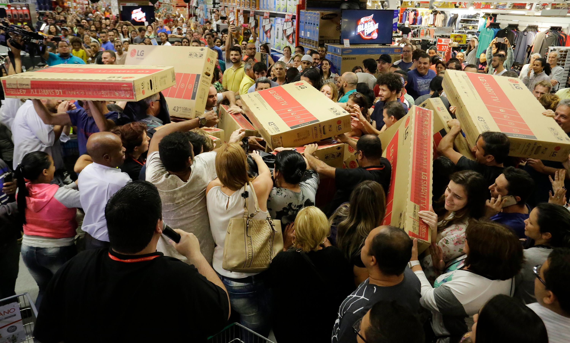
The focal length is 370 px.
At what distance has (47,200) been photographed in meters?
2.42

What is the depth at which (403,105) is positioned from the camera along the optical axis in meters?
4.01

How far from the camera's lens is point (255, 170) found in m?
2.58

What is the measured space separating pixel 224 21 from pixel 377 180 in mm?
11836

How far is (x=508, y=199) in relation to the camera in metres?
2.27

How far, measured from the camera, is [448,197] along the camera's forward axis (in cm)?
225

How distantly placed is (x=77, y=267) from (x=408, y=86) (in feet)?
17.3

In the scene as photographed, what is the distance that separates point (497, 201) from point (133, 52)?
372cm

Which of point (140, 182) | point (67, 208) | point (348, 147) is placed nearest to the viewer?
point (140, 182)

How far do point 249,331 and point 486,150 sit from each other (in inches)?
77.3

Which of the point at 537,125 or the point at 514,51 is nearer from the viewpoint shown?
the point at 537,125

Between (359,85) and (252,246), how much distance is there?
2.94 metres

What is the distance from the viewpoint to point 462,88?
10.3ft

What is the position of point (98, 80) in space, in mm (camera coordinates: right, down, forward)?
(-1282, -628, 2541)

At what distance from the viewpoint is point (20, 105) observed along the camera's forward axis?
3900 mm

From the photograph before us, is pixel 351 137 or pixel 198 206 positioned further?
pixel 351 137

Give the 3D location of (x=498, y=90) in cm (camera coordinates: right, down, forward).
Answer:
(185, -71, 321)

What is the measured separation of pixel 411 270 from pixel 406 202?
1.42ft

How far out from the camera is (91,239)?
2447mm

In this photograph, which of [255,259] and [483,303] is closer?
[483,303]

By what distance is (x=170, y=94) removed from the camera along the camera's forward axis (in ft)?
12.4

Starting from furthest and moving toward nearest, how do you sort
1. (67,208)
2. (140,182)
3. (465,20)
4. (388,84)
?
(465,20), (388,84), (67,208), (140,182)

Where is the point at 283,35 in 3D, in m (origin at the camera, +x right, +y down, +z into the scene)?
(-0.04, -3.27, 8.90)
